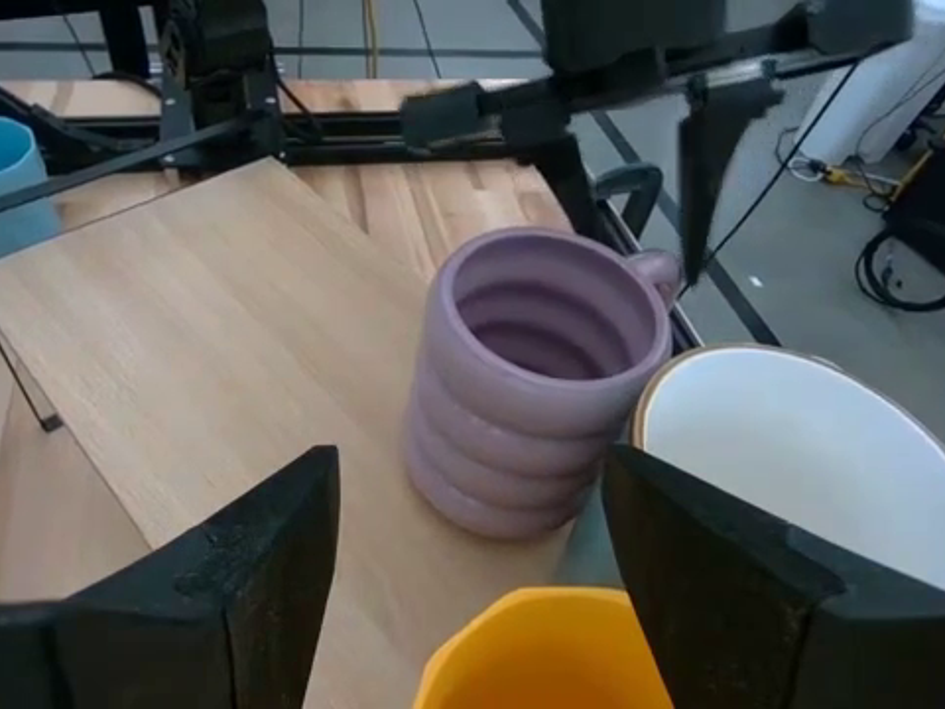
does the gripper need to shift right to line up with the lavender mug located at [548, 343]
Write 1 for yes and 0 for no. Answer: 1
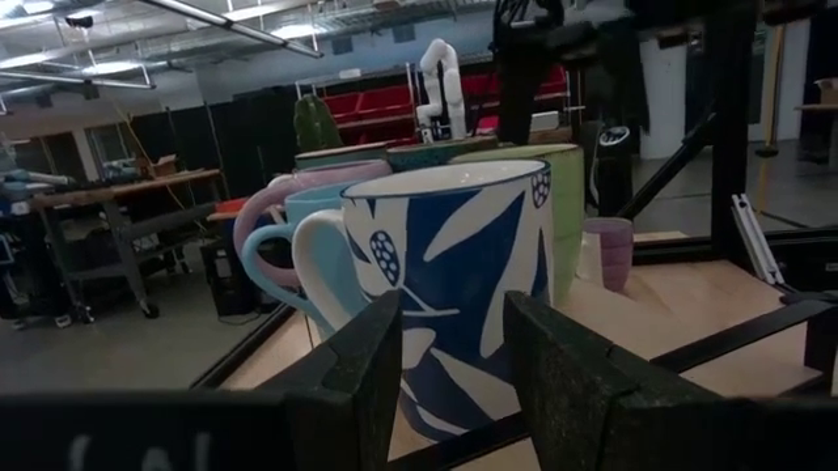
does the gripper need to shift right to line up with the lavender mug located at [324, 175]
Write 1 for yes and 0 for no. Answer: 0
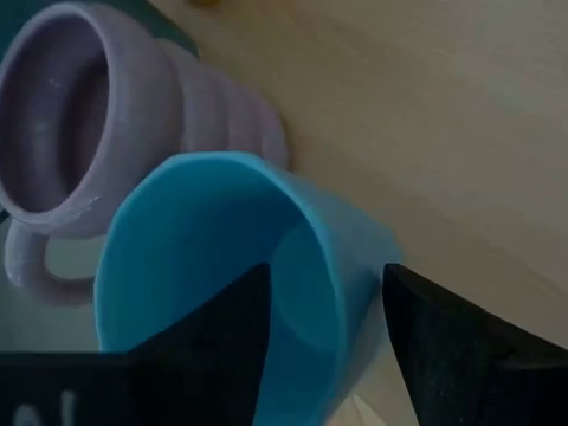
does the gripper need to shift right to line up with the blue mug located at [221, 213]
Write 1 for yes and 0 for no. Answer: 0
